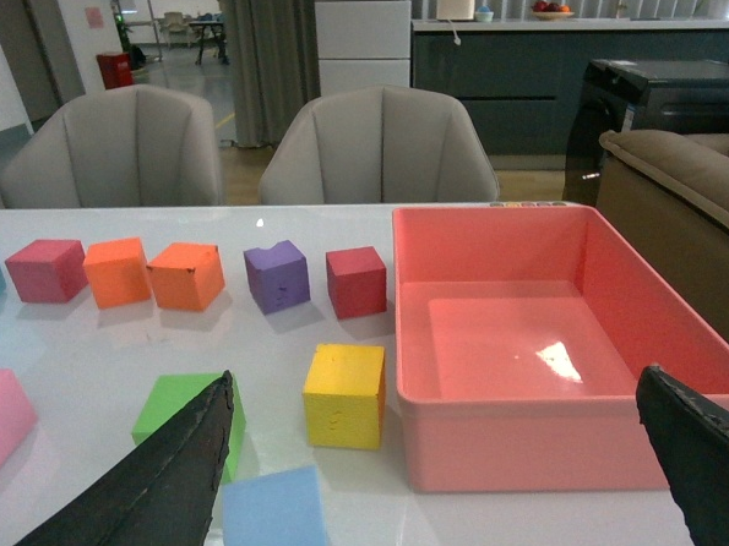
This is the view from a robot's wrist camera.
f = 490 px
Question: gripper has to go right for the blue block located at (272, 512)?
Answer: No.

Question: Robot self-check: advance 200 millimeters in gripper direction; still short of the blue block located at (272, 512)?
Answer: No.

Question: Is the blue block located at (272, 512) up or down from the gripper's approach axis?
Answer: Down.

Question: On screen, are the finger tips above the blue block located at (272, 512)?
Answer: Yes.

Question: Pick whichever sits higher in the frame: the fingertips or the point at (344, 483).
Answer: The fingertips.

